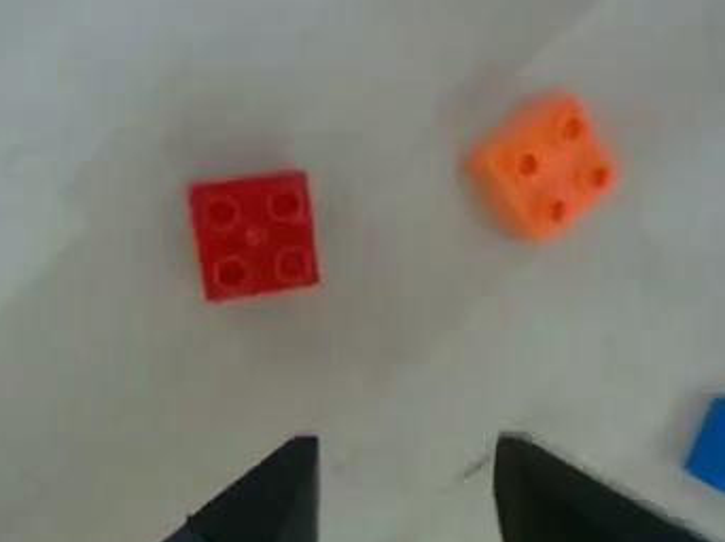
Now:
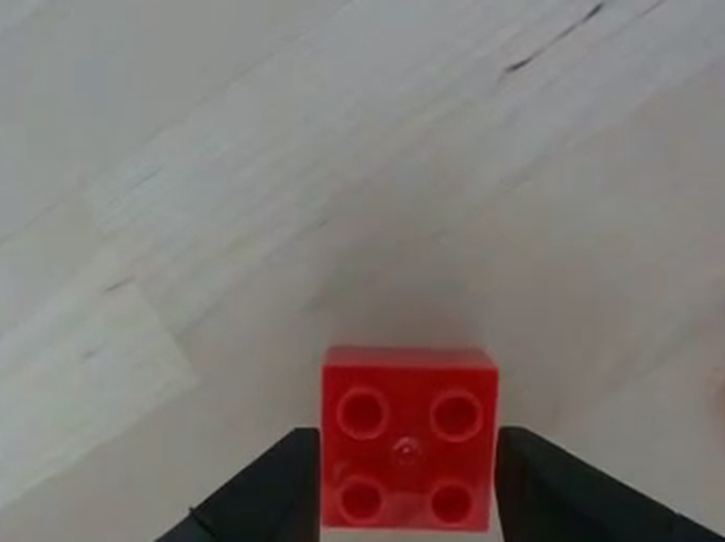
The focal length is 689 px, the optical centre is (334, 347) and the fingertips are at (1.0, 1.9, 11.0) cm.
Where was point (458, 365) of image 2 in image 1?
[281, 174]
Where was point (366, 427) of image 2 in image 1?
[225, 222]
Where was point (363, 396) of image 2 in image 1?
[219, 202]
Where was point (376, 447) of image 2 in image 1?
[234, 236]
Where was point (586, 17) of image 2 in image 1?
out of view
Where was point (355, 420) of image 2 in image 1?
[216, 219]
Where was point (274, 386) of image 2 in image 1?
[149, 216]
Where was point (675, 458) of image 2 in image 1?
[431, 218]
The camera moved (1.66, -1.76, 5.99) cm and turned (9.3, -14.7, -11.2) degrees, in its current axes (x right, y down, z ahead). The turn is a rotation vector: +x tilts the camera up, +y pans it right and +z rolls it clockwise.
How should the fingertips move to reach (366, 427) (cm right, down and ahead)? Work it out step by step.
Match in image 1: (225, 222)
Lens distortion: small
Without the rotation = (225, 222) rotated by (-9.3, 14.7, 11.2) degrees = (417, 334)
Shift in y = 334 - 427 = -93 px
Pixels from centre = 334 - 347 = -13 px
Depth = (focal length * move down - pixels from centre * move ahead) / shift = (689 * (-1.76) - (-13) * 5.99) / (-93) = (-1212.64 - (-77.87)) / (-93) = -1134.77 / (-93) = 12.2 cm
Right of the camera = (x - centre x) * depth / focal length = (366 - 334) * 12.2 / 689 = 0.6 cm
Down from the camera = (y - centre y) * depth / focal length = (427 - 347) * 12.2 / 689 = 1.4 cm
From the fingertips = (right, down, depth) - fingertips = (0.6, 1.4, 12.2) - (1.0, 1.9, 11.0) = (-0.4, -0.5, 1.2) cm
Between the fingers? maybe
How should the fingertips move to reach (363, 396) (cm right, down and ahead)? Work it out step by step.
Match in image 1: (219, 202)
Lens distortion: small
Without the rotation = (219, 202) rotated by (-9.3, 14.7, 11.2) degrees = (416, 314)
Shift in y = 314 - 396 = -82 px
Pixels from centre = 314 - 347 = -33 px
Depth = (focal length * move down - pixels from centre * move ahead) / shift = (689 * (-1.76) - (-33) * 5.99) / (-82) = (-1212.64 - (-197.67)) / (-82) = -1014.97 / (-82) = 12.4 cm
Right of the camera = (x - centre x) * depth / focal length = (363 - 334) * 12.4 / 689 = 0.5 cm
Down from the camera = (y - centre y) * depth / focal length = (396 - 347) * 12.4 / 689 = 0.9 cm
From the fingertips = (right, down, depth) - fingertips = (0.5, 0.9, 12.4) - (1.0, 1.9, 11.0) = (-0.5, -1.0, 1.4) cm
Between the fingers? no
